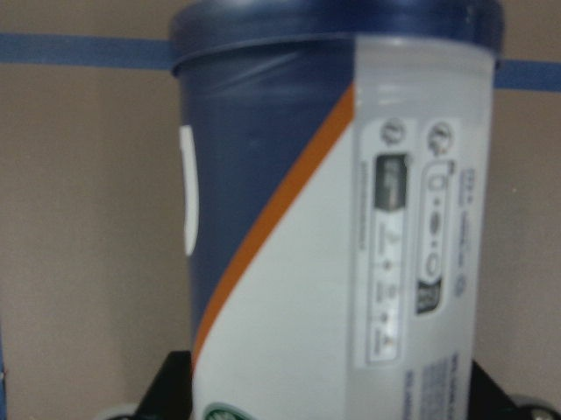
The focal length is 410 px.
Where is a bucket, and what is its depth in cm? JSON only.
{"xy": [333, 220], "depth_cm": 7.2}
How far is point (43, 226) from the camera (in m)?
0.15
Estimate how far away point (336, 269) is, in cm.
7.3
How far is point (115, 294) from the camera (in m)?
0.15
